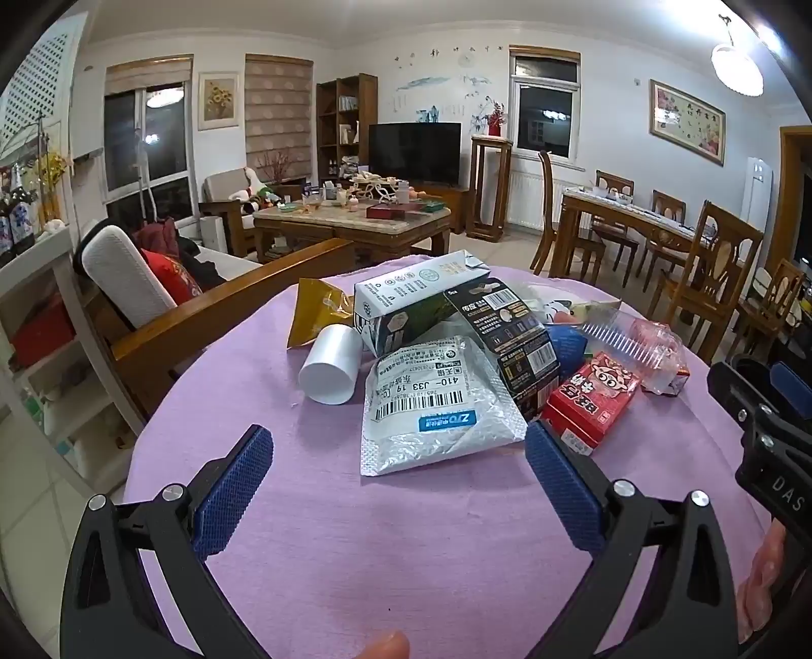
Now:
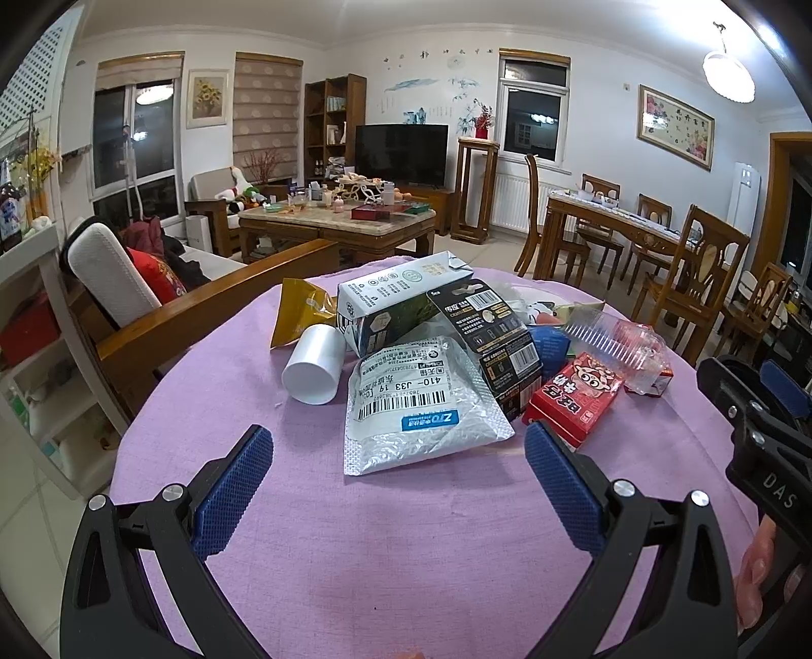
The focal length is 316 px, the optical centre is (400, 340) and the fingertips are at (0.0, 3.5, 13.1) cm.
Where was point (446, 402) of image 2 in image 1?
[464, 402]
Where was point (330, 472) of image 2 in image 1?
[345, 473]
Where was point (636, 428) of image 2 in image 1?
[652, 428]
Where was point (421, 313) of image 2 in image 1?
[438, 312]
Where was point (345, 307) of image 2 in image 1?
[362, 307]
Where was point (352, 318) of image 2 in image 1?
[369, 318]
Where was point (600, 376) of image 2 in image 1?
[617, 375]
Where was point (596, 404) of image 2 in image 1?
[613, 404]
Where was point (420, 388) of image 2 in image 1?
[438, 388]
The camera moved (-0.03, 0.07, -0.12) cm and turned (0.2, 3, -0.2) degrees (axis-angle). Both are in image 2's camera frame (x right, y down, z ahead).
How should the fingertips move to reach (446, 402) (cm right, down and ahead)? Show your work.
Match in image 1: (464, 402)
Lens distortion: small
Without the rotation = (464, 402) rotated by (-0.2, -3, 0.2) degrees = (447, 403)
Parallax in x = 447 - 446 = 1 px, too small to triangulate
Depth by eye ≈ 18.8 cm
Right of the camera = (x - centre x) * depth / focal length = (446 - 400) * 18.8 / 316 = 2.7 cm
Down from the camera = (y - centre y) * depth / focal length = (402 - 340) * 18.8 / 316 = 3.7 cm
Offset = (right, down, depth) - fingertips = (2.7, 3.7, 18.8) - (0.0, 3.5, 13.1) = (2.7, 0.2, 5.7) cm
Between the fingers? no
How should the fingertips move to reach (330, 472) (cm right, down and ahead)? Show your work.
Match in image 1: (345, 473)
Lens distortion: small
Without the rotation = (345, 473) rotated by (-0.2, -3, 0.2) degrees = (327, 475)
Parallax in x = 327 - 330 = -3 px, too small to triangulate
Depth by eye ≈ 17.5 cm
Right of the camera ≈ -4.2 cm
Down from the camera ≈ 8.0 cm
Offset = (right, down, depth) - fingertips = (-4.2, 8.0, 17.5) - (0.0, 3.5, 13.1) = (-4.2, 4.5, 4.4) cm
Between the fingers? no
